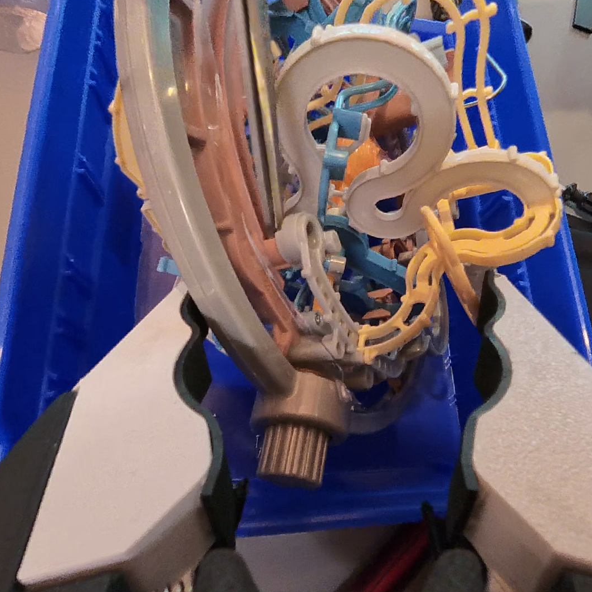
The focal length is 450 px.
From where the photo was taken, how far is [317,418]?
12.3 cm

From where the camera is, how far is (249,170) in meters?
0.124

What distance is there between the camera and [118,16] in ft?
0.350

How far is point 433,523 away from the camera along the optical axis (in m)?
0.143

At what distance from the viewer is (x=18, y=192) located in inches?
6.58

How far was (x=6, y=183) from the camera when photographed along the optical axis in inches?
11.15

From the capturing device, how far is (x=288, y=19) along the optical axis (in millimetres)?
148

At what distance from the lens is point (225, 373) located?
9.71 inches

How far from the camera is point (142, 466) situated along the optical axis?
0.074 meters
